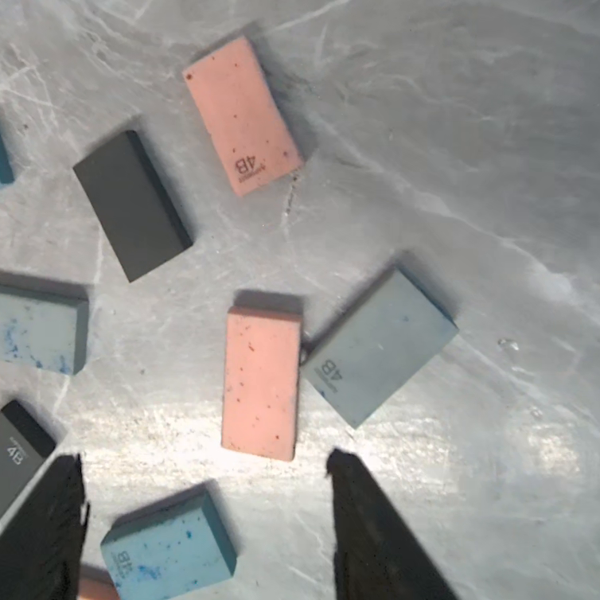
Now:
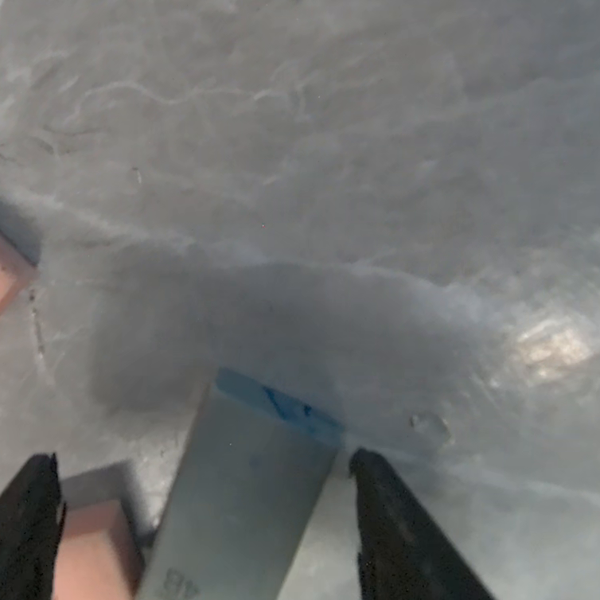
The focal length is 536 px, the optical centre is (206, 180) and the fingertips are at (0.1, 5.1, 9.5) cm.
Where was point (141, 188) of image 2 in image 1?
[389, 143]
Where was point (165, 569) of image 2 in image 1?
[325, 358]
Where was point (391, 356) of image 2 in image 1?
[502, 300]
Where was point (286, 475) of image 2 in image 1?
[420, 335]
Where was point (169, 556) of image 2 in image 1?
[331, 352]
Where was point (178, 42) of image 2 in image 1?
[449, 68]
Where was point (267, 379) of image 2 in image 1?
[421, 283]
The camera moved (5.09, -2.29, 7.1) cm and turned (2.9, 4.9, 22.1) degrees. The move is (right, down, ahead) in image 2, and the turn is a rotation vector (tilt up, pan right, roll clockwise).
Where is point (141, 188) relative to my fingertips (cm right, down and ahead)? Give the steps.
Same point in image 1: (389, 143)
Lens distortion: small
With the camera's turn undone = (389, 143) rotated by (-2.9, -4.9, -22.1) degrees = (318, 114)
Parallax in x = 318 - 141 = 177 px
Pixels from centre = 318 - 206 = 112 px
Depth = (focal length * move right - pixels from centre * move ahead) / parallax = (536 * 5.09 - 112 * 7.1) / 177 = (2728.24 - 795.2) / 177 = 1933.04 / 177 = 10.9 cm
Right of the camera = (x - centre x) * depth / focal length = (141 - 206) * 10.9 / 536 = -1.3 cm
Down from the camera = (y - centre y) * depth / focal length = (188 - 180) * 10.9 / 536 = 0.2 cm
Offset = (right, down, depth) - fingertips = (-1.3, 0.2, 10.9) - (0.1, 5.1, 9.5) = (-1.4, -4.9, 1.4) cm
Is that point where the fingertips would close? no
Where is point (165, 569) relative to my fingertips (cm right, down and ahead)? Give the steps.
Same point in image 1: (325, 358)
Lens distortion: small
With the camera's turn undone = (325, 358) rotated by (-2.9, -4.9, -22.1) degrees = (343, 335)
Parallax in y = 335 - 569 = -234 px
Pixels from centre = 335 - 180 = 155 px
Depth = (focal length * move down - pixels from centre * move ahead) / parallax = (536 * (-2.29) - 155 * 7.1) / (-234) = (-1227.44 - 1100.5) / (-234) = -2327.94 / (-234) = 9.9 cm
Right of the camera: about -0.8 cm
Down from the camera: about 6.8 cm
Offset = (right, down, depth) - fingertips = (-0.8, 6.8, 9.9) - (0.1, 5.1, 9.5) = (-0.9, 1.7, 0.4) cm
Is that point where the fingertips would close? maybe
